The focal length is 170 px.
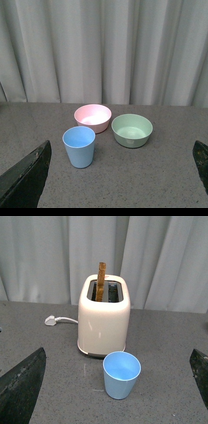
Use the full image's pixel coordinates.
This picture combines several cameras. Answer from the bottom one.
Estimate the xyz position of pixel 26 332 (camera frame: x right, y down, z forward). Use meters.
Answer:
(-0.254, 0.040, 0.558)

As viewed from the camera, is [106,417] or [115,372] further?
[115,372]

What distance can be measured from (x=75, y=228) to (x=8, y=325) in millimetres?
398

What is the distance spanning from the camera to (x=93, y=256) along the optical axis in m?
0.620

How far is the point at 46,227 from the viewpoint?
574 millimetres

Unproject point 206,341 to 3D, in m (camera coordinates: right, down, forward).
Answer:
(0.342, 0.073, 0.578)

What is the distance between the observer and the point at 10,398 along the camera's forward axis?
66mm

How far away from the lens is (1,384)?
0.222ft

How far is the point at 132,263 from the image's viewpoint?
0.622 metres

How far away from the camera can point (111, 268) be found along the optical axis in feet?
2.111

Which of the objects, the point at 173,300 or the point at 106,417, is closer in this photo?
the point at 106,417

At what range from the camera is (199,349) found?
54.1 centimetres

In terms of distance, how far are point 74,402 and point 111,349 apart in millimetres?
157

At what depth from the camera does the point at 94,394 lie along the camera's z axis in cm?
38.7

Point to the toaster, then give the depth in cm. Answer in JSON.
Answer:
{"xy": [104, 320], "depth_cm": 40.9}

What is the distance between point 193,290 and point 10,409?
0.739m

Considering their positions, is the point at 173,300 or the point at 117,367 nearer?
the point at 117,367

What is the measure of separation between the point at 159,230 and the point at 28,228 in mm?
441
